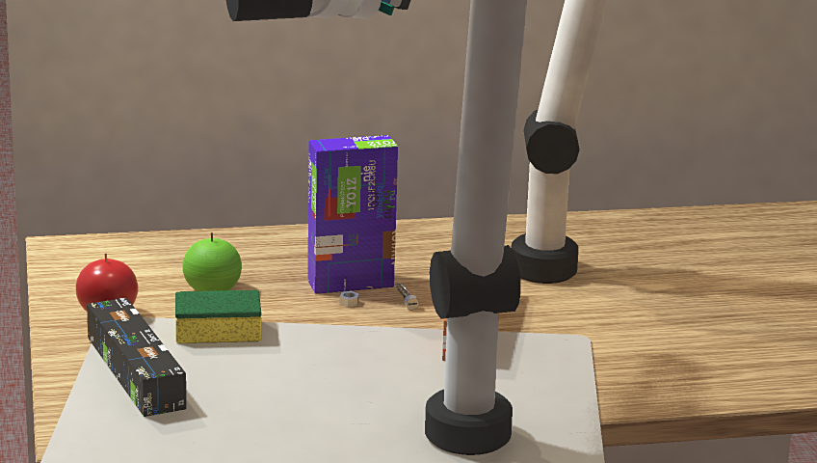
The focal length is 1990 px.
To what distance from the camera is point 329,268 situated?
85.88 inches

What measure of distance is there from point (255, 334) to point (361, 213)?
196mm

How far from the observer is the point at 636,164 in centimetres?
261.1

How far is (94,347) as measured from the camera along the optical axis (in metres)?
2.039

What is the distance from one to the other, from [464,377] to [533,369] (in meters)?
0.200

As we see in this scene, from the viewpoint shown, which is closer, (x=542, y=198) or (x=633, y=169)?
(x=542, y=198)

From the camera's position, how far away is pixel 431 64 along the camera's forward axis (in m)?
2.504

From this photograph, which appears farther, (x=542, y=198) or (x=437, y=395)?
(x=542, y=198)

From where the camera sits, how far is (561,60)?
7.062 feet

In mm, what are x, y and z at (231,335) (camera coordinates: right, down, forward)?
(-182, 107, 2057)

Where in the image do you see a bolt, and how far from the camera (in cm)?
[408,298], 215.0 cm

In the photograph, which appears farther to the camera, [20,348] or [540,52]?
[20,348]

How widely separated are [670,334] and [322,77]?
0.610 metres

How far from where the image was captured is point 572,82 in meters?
2.158

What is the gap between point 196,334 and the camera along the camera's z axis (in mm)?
2052

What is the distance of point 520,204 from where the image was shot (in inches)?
102.40

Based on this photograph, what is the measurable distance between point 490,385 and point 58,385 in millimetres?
438

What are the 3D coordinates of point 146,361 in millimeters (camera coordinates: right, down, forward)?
(-253, 125, 1925)

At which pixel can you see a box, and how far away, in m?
[352,213], 2.164 m
